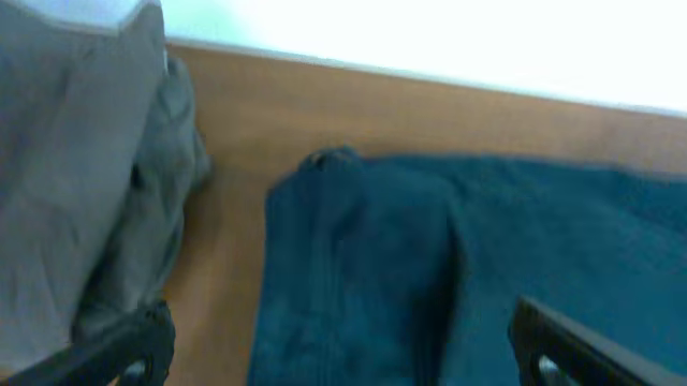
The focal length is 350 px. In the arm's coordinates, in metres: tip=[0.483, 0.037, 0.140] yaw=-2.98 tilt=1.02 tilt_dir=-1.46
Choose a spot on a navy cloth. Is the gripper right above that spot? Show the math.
Navy cloth: pixel (421, 263)
Going straight down, the gripper lands at: (322, 370)
Offset right in the image ≈ 0.068 m
Offset up in the image ≈ 0.071 m
Image right, in the arm's axes = (cos(yaw), sin(yaw)) = (cos(-2.98), sin(-2.98)) = (-0.987, -0.161)
Image up, in the arm's axes = (-sin(yaw), cos(yaw)) = (0.161, -0.987)
Move = offset right · image right + offset up · image up = 0.068 · (-0.987, -0.161) + 0.071 · (0.161, -0.987) = (-0.056, -0.081) m
Target = tip + move = (0.483, 0.037) + (-0.056, -0.081) = (0.427, -0.044) m
Distance to move = √((-0.056)² + (-0.081)²) = 0.098 m
Lined up (within 0.02 m)? 0.098 ≥ 0.02, so no
